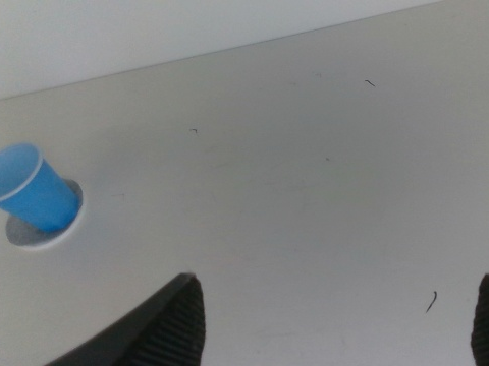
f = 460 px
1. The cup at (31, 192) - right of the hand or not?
no
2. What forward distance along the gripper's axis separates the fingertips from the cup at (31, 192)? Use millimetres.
approx. 295 millimetres
